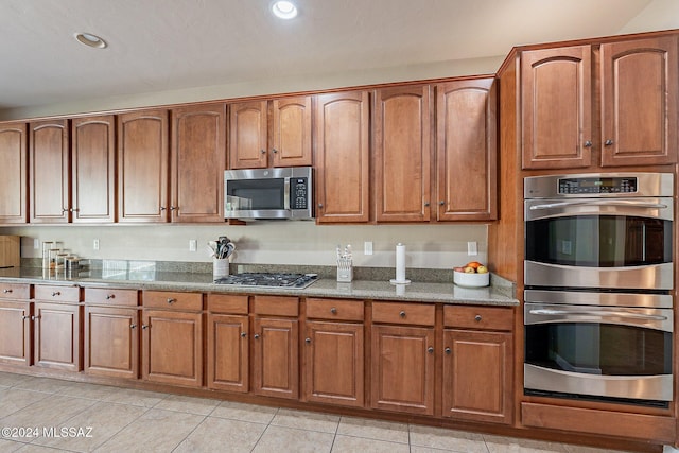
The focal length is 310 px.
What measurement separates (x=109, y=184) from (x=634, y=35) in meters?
3.94

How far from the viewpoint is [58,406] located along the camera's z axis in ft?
7.66

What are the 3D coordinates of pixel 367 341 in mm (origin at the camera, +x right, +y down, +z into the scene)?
(190, 772, 2117)

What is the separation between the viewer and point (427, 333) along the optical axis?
6.66 feet

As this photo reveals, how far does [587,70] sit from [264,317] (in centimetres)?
255

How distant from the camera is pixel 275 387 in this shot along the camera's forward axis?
225 cm

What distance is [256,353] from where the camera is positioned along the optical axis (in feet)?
7.46

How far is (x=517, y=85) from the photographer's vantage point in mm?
1894

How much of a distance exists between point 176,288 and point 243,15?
1959 mm

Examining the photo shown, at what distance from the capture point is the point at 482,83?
7.19 feet

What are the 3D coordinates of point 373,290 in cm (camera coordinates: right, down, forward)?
(24, 45, 222)

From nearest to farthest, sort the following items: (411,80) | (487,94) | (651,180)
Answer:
(651,180) → (487,94) → (411,80)

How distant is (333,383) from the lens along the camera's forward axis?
216 centimetres

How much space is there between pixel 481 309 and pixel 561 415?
2.43 ft

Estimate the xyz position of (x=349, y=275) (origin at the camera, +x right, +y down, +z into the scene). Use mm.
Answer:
(82, 395, 2543)

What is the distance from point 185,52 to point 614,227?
3130 mm

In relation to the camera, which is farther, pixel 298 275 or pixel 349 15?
pixel 298 275

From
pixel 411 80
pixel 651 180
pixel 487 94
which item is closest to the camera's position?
pixel 651 180

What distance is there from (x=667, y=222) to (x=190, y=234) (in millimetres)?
3540

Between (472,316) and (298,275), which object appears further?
(298,275)

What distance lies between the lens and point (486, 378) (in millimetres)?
1957

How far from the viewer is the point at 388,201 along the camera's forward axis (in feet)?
7.68

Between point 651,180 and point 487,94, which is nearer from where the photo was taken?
point 651,180
